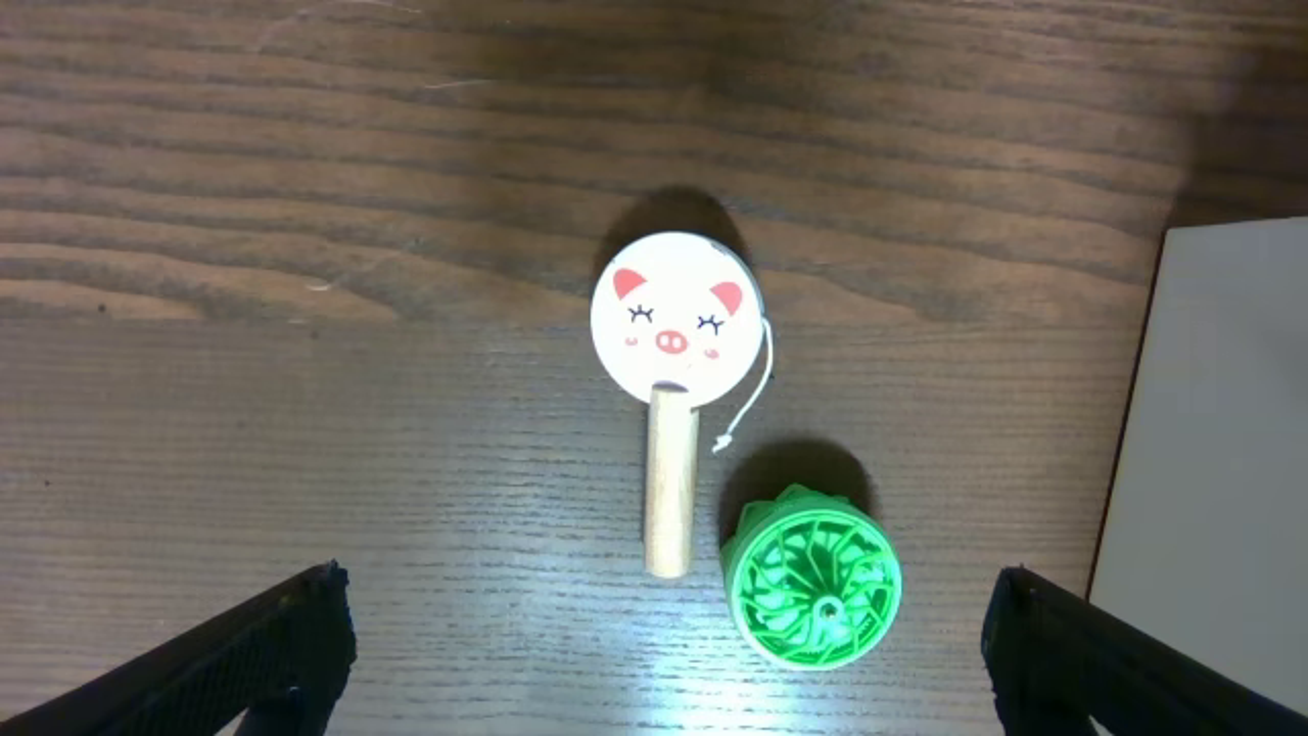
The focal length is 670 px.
Vertically in the image, from the wooden handle to the round green ridged toy: up or down? -> down
Would the gripper, opening to 3 cm, be wide enough for the wooden handle? -> Yes
